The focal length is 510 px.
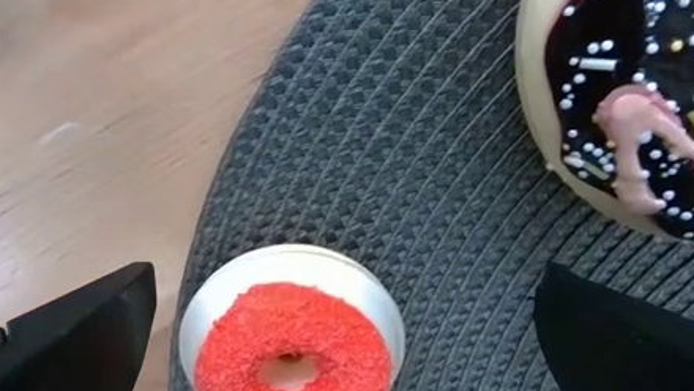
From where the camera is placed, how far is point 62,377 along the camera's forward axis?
0.224 ft

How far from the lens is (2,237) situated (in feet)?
0.369

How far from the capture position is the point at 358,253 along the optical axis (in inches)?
4.76

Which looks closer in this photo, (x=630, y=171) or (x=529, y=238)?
(x=630, y=171)

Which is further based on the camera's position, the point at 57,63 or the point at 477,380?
the point at 477,380

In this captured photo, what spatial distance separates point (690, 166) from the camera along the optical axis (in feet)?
0.289

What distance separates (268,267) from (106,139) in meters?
0.046

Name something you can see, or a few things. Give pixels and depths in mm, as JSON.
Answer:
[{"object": "chocolate-sprinkled donut", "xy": [664, 89], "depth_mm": 84}, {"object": "small red donut", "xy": [294, 369], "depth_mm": 105}]

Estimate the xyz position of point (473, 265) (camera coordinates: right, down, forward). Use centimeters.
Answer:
(3.0, 1.7, 12.6)

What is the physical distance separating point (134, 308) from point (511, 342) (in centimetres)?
9.3

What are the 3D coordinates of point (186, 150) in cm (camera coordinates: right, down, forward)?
(-3.6, -1.0, 11.1)

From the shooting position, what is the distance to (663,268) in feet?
0.429

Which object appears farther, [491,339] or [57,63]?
[491,339]

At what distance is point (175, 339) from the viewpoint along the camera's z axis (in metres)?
0.123

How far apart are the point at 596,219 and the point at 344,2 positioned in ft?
0.252

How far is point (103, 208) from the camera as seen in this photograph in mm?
113

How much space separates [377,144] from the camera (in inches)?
4.48

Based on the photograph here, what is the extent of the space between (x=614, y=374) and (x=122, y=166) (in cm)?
10.3
